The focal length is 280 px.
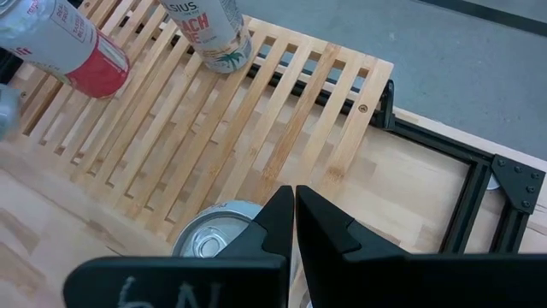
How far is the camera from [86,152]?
0.988 feet

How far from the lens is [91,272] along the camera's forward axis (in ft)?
0.116

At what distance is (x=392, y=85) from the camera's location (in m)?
0.400

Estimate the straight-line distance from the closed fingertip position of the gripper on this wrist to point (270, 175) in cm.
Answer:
15.4

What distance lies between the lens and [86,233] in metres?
0.458

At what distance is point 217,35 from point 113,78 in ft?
0.443

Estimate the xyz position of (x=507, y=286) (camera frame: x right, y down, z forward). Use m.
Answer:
(0.031, 0.018, 0.036)

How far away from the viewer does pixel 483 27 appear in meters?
1.318

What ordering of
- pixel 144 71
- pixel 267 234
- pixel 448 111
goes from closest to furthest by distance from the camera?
pixel 267 234 < pixel 144 71 < pixel 448 111

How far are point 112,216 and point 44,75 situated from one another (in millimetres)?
234

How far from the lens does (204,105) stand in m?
0.309

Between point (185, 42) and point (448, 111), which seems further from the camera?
point (448, 111)

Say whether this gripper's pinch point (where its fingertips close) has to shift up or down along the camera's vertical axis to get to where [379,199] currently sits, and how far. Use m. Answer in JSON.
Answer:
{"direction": "down", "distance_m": 0.051}

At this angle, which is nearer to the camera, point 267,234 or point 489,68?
point 267,234

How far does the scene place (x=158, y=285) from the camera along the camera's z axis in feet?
0.119

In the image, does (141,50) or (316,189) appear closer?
(316,189)

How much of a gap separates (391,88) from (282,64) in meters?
0.187

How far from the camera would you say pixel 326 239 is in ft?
0.217

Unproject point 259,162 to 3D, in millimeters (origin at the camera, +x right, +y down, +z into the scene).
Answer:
(-13, 11, 286)

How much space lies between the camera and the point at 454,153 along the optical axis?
38.6 centimetres

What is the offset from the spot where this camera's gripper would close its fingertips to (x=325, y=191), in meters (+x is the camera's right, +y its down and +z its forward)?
(0.038, 0.017, 0.143)

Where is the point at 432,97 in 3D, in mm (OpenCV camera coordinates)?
(731, -245, 1259)

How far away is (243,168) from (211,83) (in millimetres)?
103

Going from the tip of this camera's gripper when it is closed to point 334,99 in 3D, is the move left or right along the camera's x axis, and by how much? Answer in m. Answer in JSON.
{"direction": "right", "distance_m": 0.051}

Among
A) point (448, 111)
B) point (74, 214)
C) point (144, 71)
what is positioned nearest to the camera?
point (144, 71)

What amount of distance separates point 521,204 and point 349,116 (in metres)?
0.278

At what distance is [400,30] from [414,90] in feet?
1.103
